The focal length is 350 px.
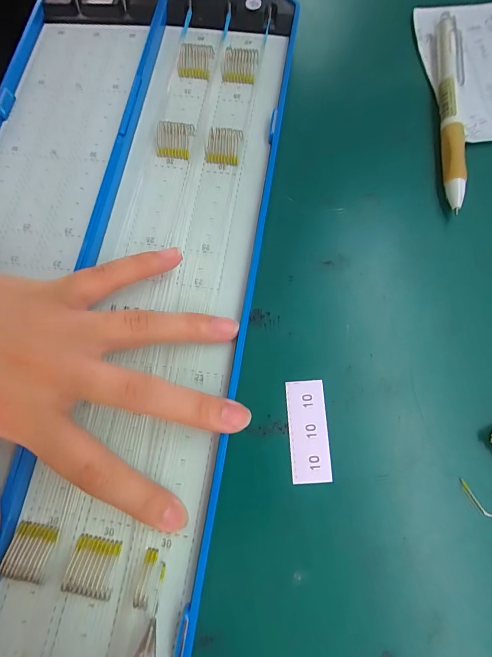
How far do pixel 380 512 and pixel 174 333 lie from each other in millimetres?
122

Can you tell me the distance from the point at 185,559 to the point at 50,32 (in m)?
0.330

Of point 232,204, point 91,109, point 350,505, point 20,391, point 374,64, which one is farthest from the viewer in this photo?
point 374,64

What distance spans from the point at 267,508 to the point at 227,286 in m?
0.106

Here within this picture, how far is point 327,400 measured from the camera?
16.8 centimetres

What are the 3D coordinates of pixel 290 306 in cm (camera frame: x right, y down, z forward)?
(2.4, -1.2, 18.3)

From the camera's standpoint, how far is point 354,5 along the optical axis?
0.830 ft

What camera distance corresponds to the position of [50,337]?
0.469 ft

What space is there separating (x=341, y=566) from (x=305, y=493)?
0.104ft

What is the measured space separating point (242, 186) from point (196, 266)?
0.175 ft

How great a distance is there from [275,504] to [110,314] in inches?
4.45

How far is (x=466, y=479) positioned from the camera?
0.516 ft

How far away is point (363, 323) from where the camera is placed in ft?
0.590

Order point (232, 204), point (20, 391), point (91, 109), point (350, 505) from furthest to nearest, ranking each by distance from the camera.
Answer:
point (91, 109) > point (232, 204) > point (350, 505) > point (20, 391)

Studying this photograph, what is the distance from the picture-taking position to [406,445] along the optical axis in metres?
0.162

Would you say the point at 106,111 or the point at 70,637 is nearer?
the point at 70,637

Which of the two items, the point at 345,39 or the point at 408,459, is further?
the point at 345,39

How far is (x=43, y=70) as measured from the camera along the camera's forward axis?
0.226 meters

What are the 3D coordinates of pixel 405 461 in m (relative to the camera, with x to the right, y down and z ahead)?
(0.073, 0.061, 0.160)

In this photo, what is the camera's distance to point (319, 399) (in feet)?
0.551

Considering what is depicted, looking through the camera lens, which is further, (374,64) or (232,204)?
(374,64)

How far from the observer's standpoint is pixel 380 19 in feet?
0.812

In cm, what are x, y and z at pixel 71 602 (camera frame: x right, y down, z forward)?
(-7.2, 11.2, 14.3)
